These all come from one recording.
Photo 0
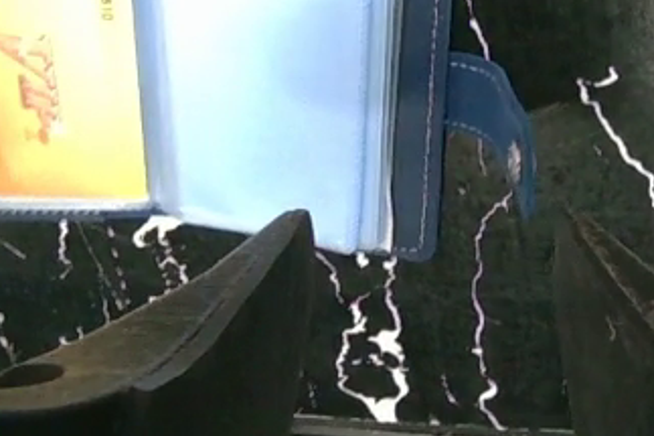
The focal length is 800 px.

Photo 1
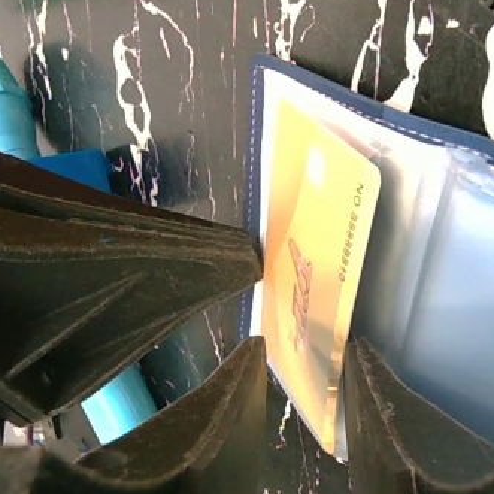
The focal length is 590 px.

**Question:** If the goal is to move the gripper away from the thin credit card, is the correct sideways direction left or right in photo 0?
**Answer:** right

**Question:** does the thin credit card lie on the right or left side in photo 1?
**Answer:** right

